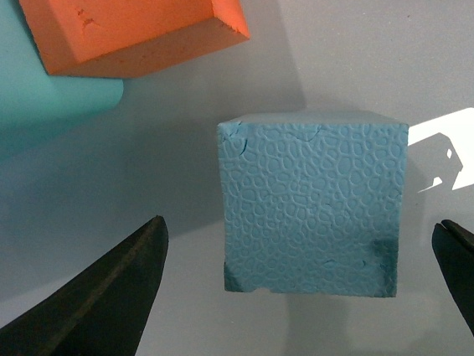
(1) How far does the orange cube located at (125, 5) lie from the point of view of this shot? Measure in millimetres.
Solution: The camera is 105 mm from the orange cube located at (125, 5).
(2) Does the ray from the fingers go within 40 mm of the orange cube located at (125, 5)? Write 1 for yes and 0 for no.
Solution: 0
